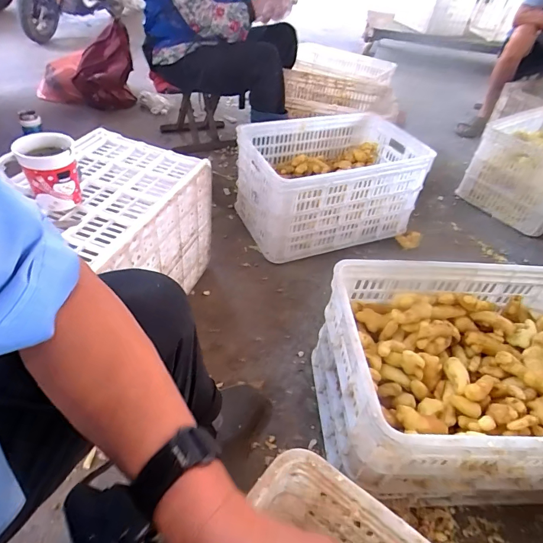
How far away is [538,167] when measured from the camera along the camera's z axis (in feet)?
4.334

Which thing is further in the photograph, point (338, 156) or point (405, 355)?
point (338, 156)

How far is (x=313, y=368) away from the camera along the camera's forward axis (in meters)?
0.884

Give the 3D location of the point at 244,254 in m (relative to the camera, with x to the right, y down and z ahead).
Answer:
(-0.084, -0.055, 1.167)

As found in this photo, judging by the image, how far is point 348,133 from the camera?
132.9cm

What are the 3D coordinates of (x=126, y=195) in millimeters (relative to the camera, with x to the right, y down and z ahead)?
(-289, -152, 744)

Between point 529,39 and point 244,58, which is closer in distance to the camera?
point 244,58

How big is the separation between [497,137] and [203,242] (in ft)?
3.700

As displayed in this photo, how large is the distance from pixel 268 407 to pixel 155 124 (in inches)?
60.11

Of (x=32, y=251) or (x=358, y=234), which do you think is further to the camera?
(x=358, y=234)

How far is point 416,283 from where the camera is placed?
78.9 centimetres

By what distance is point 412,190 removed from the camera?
1.146 metres

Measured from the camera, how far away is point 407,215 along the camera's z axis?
122.7 centimetres

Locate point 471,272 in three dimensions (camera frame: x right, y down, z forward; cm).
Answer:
(40.9, 0.1, 78.1)

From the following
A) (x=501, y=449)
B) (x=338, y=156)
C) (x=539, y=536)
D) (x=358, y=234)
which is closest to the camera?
(x=501, y=449)

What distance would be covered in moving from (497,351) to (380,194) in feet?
1.807

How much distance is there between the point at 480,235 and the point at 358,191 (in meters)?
0.540

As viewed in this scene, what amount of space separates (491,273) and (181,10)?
3.841 ft

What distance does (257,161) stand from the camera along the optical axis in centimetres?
106.3

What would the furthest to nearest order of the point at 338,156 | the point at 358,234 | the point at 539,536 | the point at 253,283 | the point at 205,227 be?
1. the point at 338,156
2. the point at 358,234
3. the point at 253,283
4. the point at 205,227
5. the point at 539,536

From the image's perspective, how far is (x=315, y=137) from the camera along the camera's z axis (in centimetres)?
130.1

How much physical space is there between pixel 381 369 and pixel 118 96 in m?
1.751

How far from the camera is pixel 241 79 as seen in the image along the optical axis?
130.3cm
